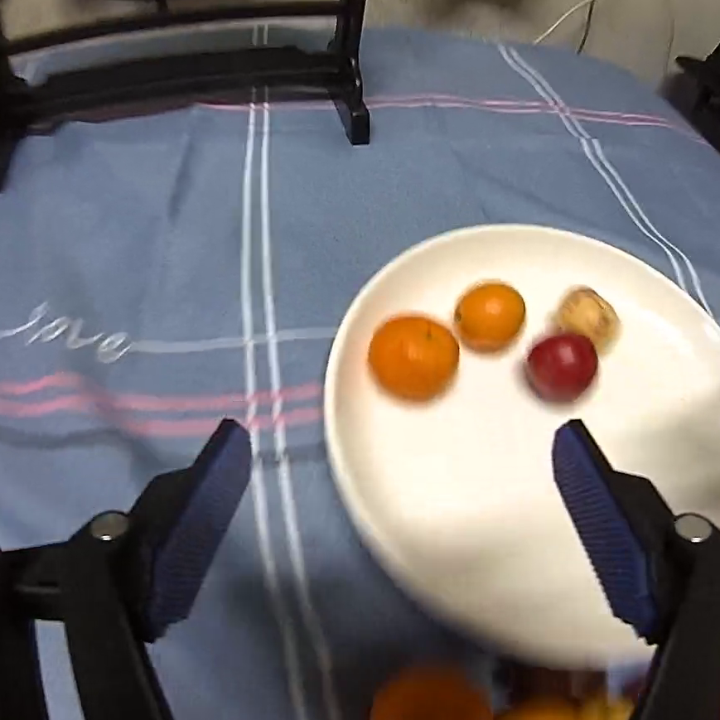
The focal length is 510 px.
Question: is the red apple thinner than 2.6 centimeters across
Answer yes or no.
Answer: No

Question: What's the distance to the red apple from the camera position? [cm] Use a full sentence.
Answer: Measured from the camera, the red apple is 24.8 centimeters away.

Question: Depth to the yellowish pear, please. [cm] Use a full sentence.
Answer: From the look of it, the yellowish pear is 27.3 centimeters from the camera.

